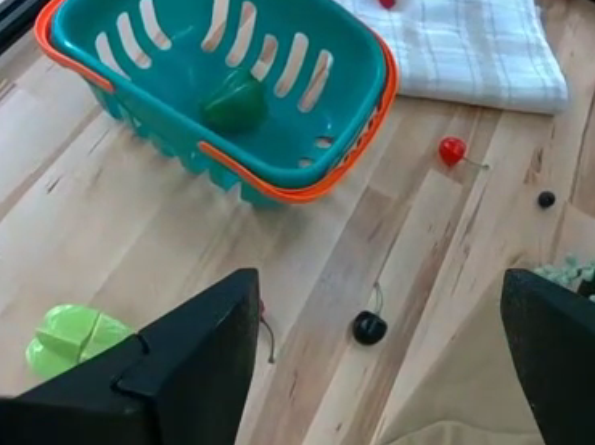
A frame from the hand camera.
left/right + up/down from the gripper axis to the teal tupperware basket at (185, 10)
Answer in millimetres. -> left 147, then up 61
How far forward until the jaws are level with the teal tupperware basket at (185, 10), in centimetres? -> 37.6
